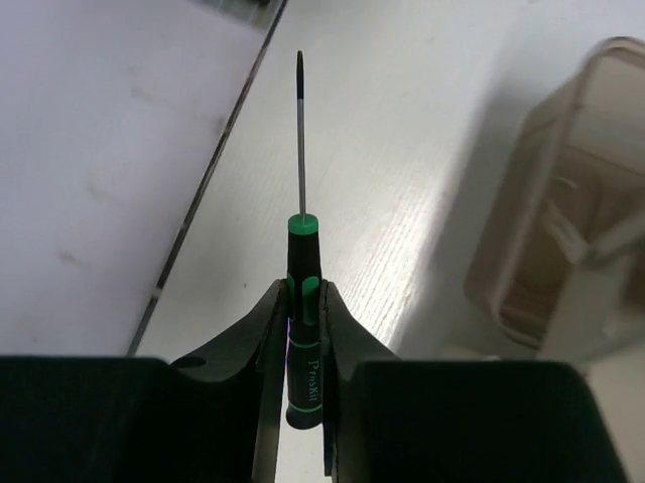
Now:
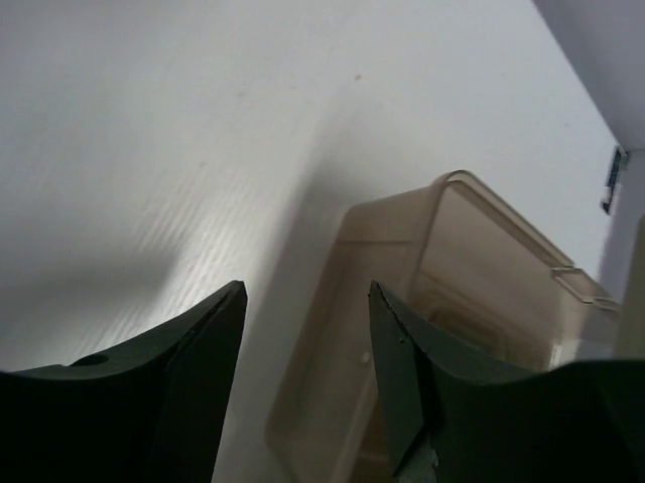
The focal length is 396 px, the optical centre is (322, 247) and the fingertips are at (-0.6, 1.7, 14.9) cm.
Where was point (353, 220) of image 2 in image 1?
[530, 119]
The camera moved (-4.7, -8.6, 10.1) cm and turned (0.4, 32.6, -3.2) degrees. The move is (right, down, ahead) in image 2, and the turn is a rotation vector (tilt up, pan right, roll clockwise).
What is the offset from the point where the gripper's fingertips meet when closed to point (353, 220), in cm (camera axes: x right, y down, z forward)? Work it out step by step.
Match in image 1: (530, 119)
Lens distortion: small
Without the rotation = (530, 119) rotated by (-0.4, -32.6, 3.2) degrees = (294, 141)
Disparity in y = 141 - 220 = -79 px
Pixels from centre = 141 - 247 = -106 px
Depth = (focal length · move down - pixels from centre · move ahead) / disparity = (396 · (-8.6) - (-106) · 10.1) / (-79) = (-3405.6 - (-1070.6)) / (-79) = -2335 / (-79) = 29.6 cm
Right of the camera = (x - centre x) · depth / focal length = (353 - 322) · 29.6 / 396 = 2.3 cm
Down from the camera = (y - centre y) · depth / focal length = (220 - 247) · 29.6 / 396 = -2.0 cm
From the fingertips = (right, down, depth) - fingertips = (2.3, -2.0, 29.6) - (-0.6, 1.7, 14.9) = (2.9, -3.7, 14.7) cm
Between the fingers? no
